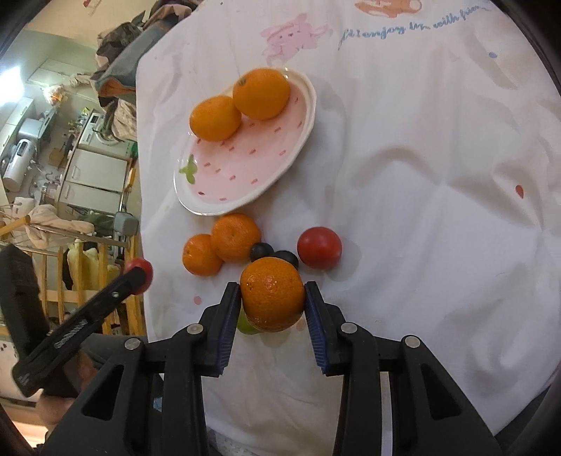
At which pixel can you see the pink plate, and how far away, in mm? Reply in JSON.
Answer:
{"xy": [245, 168], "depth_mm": 224}

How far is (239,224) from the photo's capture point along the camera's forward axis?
182mm

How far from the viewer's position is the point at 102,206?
1.799 m

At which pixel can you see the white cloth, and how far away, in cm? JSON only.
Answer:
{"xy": [421, 210], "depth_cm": 11.7}

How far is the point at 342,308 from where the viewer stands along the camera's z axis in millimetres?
136

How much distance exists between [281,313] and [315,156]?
13.1 centimetres

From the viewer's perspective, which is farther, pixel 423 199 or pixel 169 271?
pixel 169 271

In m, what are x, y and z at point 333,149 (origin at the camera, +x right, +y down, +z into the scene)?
(0.050, -0.069, 0.163)

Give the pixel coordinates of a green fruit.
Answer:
[245,325]

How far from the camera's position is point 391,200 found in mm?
130

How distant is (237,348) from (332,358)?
14.0 centimetres

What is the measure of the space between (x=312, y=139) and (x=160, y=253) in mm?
225

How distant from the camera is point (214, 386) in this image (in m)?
0.177

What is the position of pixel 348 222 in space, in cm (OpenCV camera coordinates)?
(5.5, -0.8, 14.8)

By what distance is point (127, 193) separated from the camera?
200.7 cm

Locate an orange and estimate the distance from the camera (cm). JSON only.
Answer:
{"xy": [272, 294], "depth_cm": 10.4}

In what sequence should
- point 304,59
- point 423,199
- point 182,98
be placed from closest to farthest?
1. point 423,199
2. point 304,59
3. point 182,98

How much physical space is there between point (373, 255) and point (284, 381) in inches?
4.63

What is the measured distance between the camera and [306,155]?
0.178 m

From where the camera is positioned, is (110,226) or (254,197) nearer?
(254,197)

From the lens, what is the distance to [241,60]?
264 millimetres
